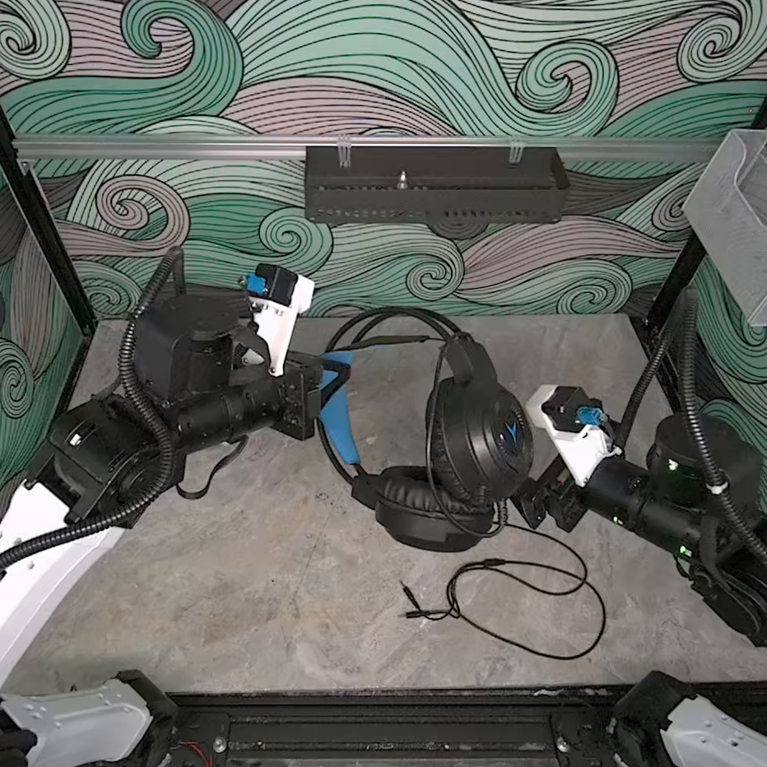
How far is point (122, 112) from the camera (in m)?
0.956
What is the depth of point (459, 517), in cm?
46.3
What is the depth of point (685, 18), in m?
0.856
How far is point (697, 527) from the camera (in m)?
0.480
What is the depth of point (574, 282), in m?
1.237
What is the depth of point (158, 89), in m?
0.931
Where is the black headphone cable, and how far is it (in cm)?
(451, 614), 85.4 cm
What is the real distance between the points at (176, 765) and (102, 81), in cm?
95.6
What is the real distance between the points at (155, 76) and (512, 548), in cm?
90.9
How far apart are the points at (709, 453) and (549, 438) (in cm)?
13.1
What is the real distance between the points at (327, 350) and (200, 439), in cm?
16.3
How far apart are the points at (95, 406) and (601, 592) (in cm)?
77.5
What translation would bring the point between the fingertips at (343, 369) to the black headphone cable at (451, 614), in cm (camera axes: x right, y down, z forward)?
15.3, 34.9, 24.8
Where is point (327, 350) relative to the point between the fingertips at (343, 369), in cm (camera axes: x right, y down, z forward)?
-1.6, -1.9, -2.6
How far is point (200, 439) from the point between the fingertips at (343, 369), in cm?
18.4
